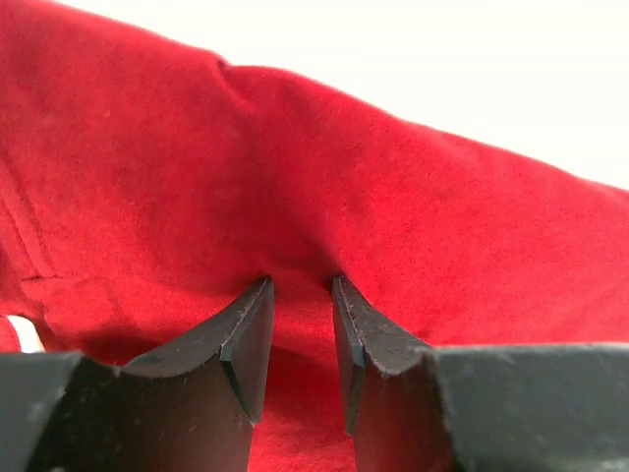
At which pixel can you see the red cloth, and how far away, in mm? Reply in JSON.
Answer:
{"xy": [414, 196], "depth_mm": 131}

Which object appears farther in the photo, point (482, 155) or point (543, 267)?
point (543, 267)

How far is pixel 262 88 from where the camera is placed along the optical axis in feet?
0.37

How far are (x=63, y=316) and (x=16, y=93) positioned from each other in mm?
80

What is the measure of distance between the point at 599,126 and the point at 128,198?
15.7cm

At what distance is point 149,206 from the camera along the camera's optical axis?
0.13 metres

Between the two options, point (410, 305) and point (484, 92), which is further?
point (410, 305)

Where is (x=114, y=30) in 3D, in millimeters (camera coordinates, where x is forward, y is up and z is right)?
(103, 57, -55)

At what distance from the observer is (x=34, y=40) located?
0.338ft

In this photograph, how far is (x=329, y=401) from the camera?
0.17 metres

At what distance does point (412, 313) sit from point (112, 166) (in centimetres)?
12.2

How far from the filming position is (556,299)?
0.16 metres

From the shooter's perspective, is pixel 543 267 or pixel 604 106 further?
pixel 543 267

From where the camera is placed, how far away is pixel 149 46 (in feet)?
0.35

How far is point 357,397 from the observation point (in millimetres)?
69

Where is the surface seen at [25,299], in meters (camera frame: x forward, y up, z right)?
(0.141, -0.021, -0.108)

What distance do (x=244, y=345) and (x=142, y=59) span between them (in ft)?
0.28

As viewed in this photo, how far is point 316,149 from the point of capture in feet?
0.40
